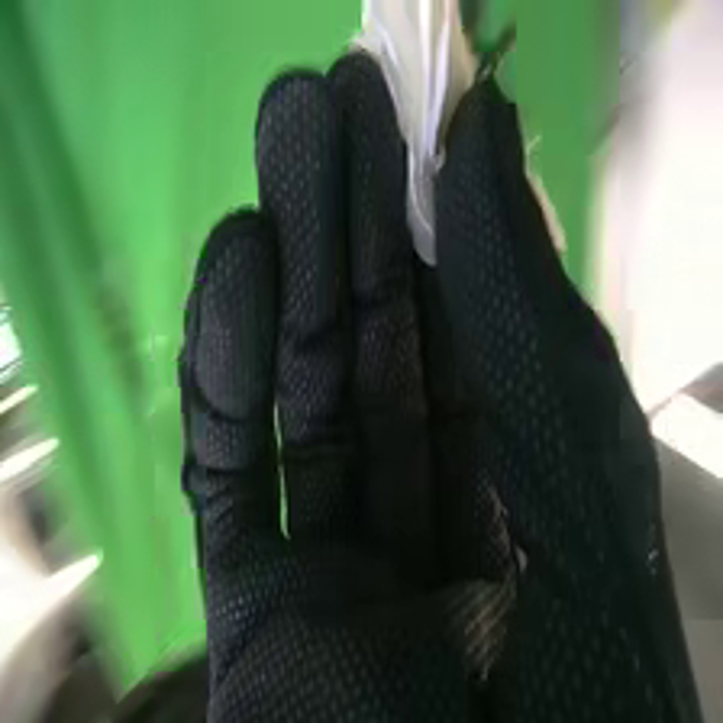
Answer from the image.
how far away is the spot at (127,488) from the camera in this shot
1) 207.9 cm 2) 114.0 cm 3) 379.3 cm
2)

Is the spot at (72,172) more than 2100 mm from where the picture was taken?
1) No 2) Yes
1)

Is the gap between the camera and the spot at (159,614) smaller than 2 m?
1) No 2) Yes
2)

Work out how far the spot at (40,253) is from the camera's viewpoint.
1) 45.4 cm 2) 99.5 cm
2)

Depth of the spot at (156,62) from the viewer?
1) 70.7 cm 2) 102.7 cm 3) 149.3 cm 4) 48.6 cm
2)

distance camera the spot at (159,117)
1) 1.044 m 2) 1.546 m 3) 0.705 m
1)

